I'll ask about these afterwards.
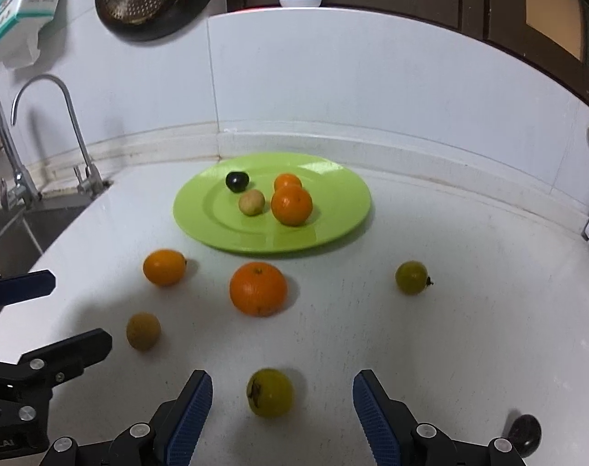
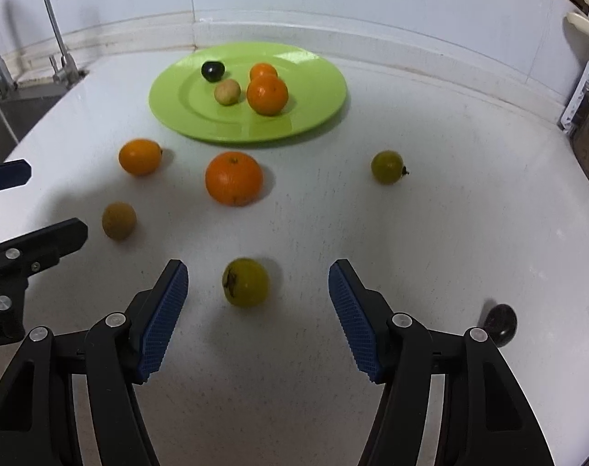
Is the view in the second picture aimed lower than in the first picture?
yes
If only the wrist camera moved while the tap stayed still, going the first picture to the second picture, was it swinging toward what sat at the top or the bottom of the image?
the bottom
